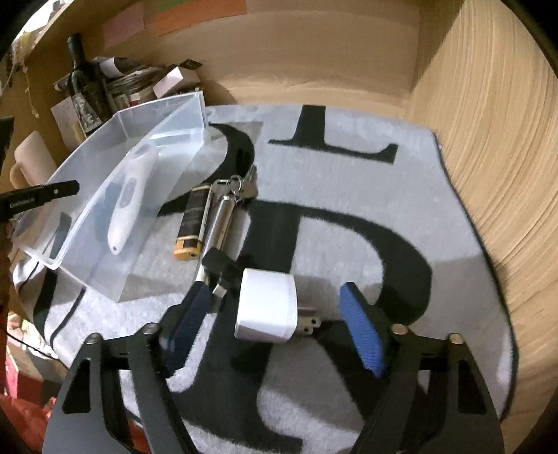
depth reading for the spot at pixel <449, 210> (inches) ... 6.8
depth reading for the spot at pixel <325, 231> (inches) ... 6.8
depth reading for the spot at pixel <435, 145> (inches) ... 8.7
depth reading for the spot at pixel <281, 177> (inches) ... 8.6
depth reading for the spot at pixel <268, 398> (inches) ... 3.8
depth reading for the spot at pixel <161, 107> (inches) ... 9.5
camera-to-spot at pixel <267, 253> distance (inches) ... 6.4
